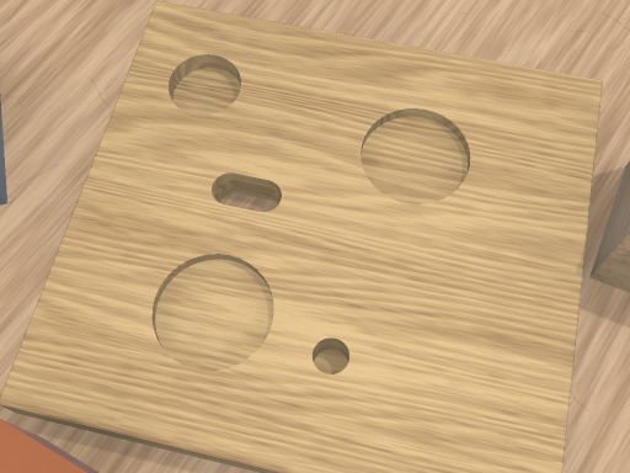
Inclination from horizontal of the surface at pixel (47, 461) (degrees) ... 0
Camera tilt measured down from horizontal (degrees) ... 67
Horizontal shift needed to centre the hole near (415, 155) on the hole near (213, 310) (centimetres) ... 9
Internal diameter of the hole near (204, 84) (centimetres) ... 3
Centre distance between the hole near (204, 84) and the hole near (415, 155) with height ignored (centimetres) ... 8
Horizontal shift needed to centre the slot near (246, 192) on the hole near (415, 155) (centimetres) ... 6
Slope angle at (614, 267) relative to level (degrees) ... 90
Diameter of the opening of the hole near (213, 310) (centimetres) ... 4
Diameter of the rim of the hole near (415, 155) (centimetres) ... 4
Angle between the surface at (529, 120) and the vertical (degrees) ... 90
